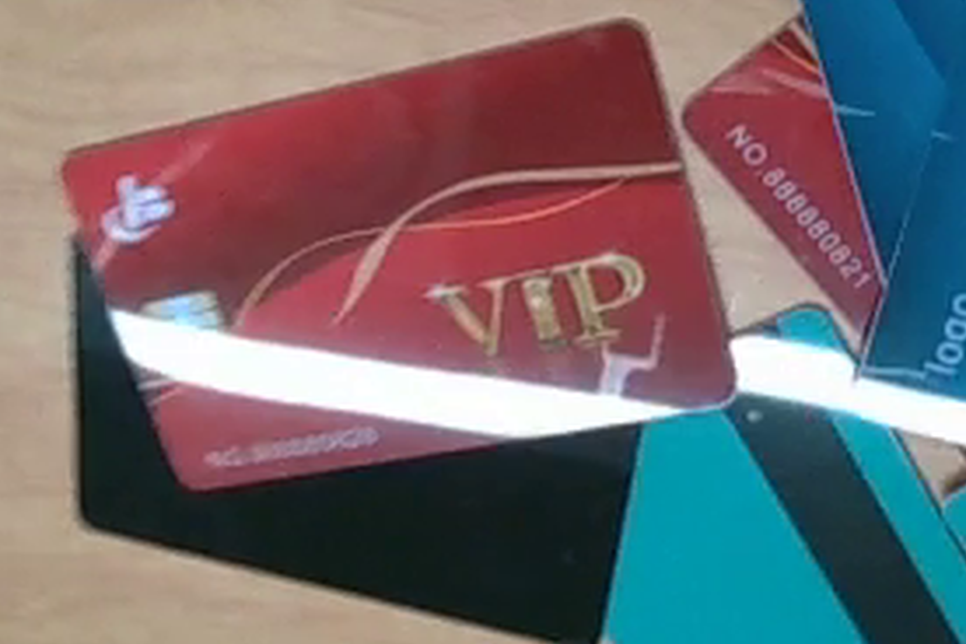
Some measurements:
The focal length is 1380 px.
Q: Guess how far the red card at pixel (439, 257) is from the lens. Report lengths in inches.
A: The red card at pixel (439, 257) sits about 7.3 in away.
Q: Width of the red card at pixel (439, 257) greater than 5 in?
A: No.
